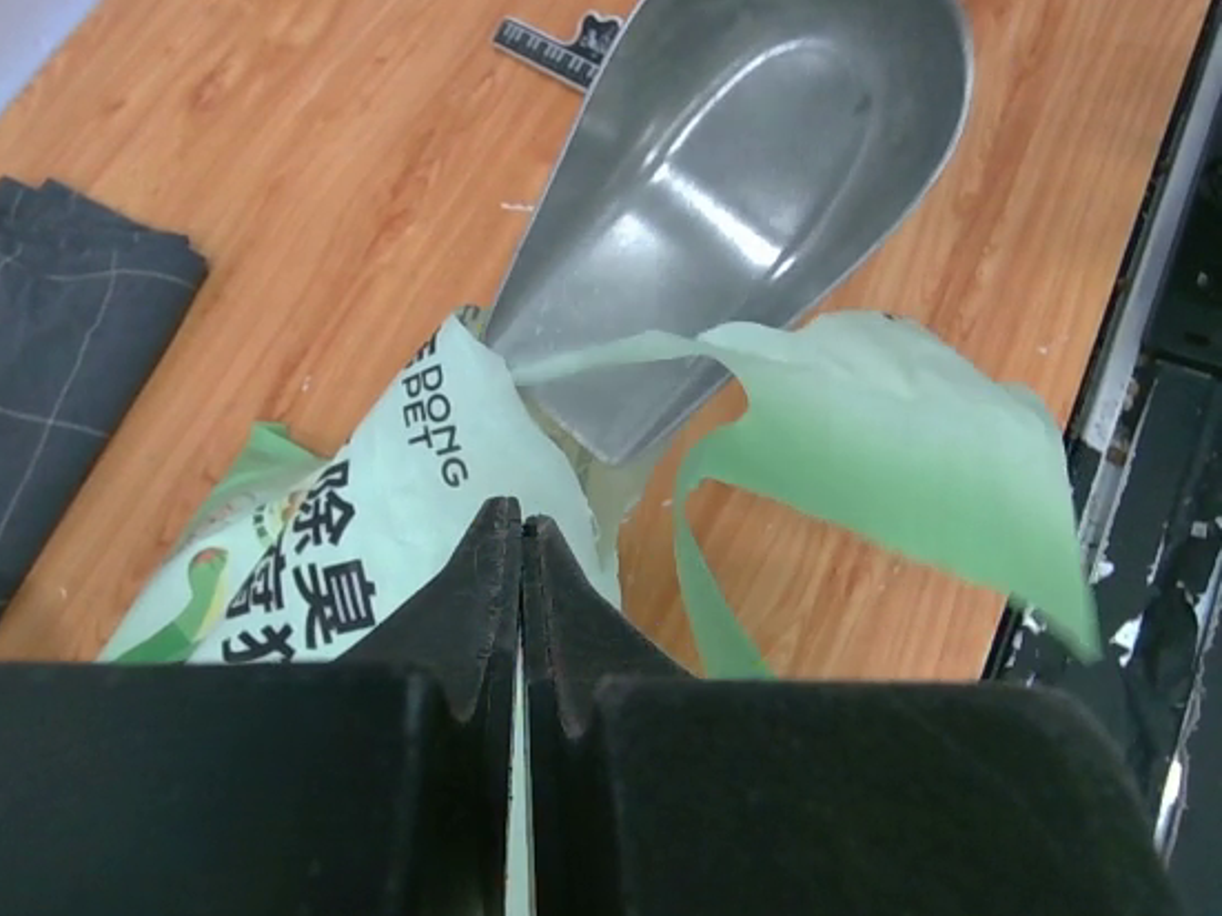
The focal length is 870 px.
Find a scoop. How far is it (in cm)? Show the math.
Location: (775, 103)
Edges: (608, 53), (913, 206)
Size in pixels = sqrt((913 - 608)**2 + (206 - 53)**2) = 341 px
Actual size ~ 8.2 cm
Depth = focal length * actual size / size in pixels = 870 * 8.2 / 341 = 20.9 cm
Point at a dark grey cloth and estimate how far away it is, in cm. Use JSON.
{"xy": [27, 318], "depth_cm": 49.6}
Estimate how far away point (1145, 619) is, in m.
0.343
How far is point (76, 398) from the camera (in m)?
0.471
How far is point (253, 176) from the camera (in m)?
0.544
